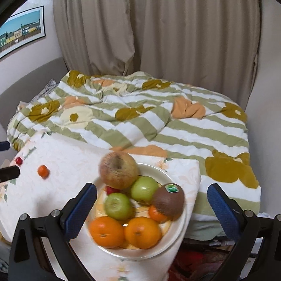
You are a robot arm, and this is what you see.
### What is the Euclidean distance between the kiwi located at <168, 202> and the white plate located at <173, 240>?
2.8 inches

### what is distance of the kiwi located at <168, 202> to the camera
7.2 inches

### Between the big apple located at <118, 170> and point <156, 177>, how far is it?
3.7 inches

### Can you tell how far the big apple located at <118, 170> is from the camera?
8.6 inches

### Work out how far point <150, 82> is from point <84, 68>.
36.4 inches

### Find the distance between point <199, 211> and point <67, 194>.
15.5 inches

